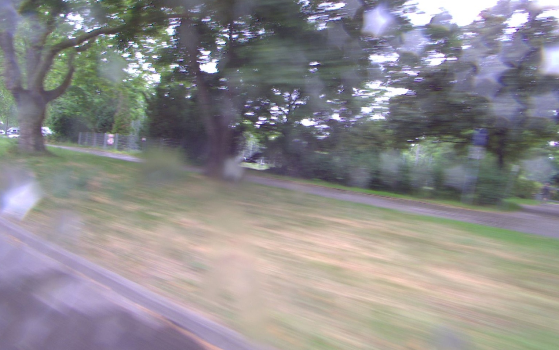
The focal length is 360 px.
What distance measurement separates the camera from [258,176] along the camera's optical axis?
725 inches

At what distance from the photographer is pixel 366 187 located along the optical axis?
16.1 m

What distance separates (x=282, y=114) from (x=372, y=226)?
50.0 feet

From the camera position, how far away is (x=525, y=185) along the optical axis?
39420 mm

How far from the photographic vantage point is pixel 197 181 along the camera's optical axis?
1033cm

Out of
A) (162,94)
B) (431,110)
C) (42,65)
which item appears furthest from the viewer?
(162,94)

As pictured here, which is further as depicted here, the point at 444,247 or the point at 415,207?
the point at 415,207

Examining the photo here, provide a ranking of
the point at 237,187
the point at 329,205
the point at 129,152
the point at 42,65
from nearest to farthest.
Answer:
the point at 329,205 → the point at 237,187 → the point at 42,65 → the point at 129,152

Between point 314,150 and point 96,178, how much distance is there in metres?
14.2

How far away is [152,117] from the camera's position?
25.8 m

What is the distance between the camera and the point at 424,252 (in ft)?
17.6

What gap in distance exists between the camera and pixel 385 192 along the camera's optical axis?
14.8 m

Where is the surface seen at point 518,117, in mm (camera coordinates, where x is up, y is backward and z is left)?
(1946, -12803, -8419)

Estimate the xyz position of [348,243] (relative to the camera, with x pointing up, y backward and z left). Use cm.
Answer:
(-102, -565, -107)

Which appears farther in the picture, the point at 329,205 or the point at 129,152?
the point at 129,152

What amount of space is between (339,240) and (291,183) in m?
10.6

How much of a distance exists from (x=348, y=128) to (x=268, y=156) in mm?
4673

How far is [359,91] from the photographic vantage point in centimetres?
566

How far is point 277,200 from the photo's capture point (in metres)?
8.43

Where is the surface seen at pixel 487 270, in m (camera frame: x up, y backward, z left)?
(-1.19, -4.73, -2.70)

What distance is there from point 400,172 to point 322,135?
5.51 m

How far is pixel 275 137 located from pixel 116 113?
766 inches

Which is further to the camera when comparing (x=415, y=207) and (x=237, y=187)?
(x=415, y=207)
